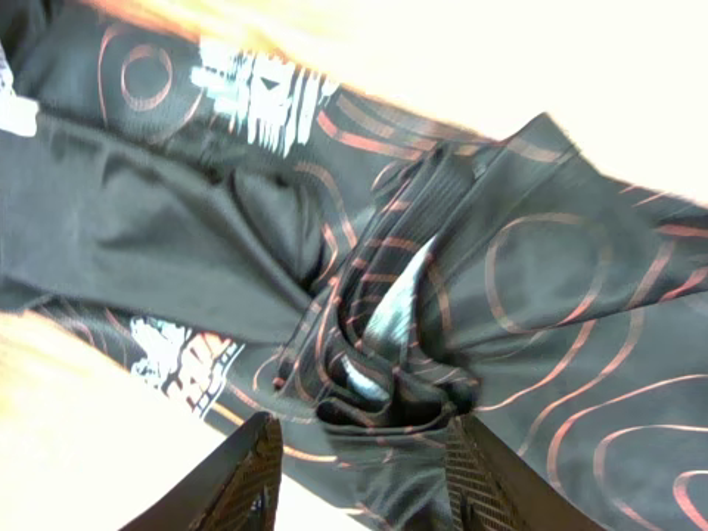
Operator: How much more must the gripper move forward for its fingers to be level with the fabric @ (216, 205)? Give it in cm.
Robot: Looks like 11.5 centimetres.
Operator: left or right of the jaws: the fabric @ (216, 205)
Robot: Should be left.
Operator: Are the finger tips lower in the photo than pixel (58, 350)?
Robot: Yes.
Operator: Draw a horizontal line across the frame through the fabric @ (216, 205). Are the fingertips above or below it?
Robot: In the frame, the fingertips are below the fabric @ (216, 205).
